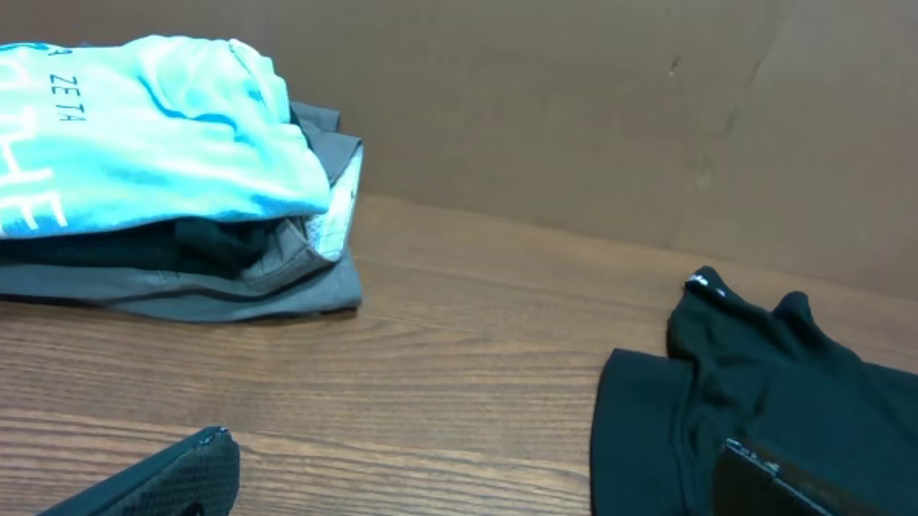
Q1. Checking: how far is the T-shirt @ <787, 403> from my camera right now in centimeters? Tell me briefly.
A1. Somewhere near 42.7 cm.

Q2. I'm aiming for the T-shirt @ <787, 403>: left or right from here? Tell me briefly.
A2. Looks like right.

